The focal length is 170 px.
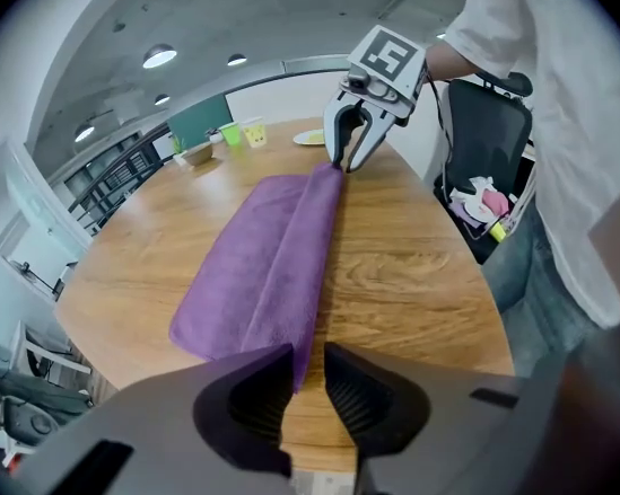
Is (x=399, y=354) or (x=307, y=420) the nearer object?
(x=307, y=420)

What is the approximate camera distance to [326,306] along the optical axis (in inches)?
5.39

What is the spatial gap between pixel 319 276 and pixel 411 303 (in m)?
0.084

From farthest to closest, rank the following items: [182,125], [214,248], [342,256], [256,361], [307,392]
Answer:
[182,125] → [214,248] → [342,256] → [307,392] → [256,361]

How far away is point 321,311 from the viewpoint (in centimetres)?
13.4

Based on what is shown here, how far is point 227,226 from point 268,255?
0.096 meters

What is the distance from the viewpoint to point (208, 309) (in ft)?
0.478

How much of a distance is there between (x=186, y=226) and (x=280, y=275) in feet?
0.740

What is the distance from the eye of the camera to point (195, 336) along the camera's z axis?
12.8 cm

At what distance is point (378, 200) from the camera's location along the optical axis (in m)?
0.227

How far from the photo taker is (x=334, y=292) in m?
0.145

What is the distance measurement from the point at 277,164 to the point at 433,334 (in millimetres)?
391

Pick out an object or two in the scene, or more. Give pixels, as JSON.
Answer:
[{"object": "towel", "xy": [270, 262]}]

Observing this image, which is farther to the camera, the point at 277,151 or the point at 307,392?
the point at 277,151

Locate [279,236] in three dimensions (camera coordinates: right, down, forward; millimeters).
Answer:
(-36, -14, 198)

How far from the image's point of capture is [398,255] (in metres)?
0.163

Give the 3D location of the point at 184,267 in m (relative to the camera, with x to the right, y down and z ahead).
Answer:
(-0.162, 0.024, 0.189)

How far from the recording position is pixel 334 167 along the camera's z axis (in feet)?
0.871
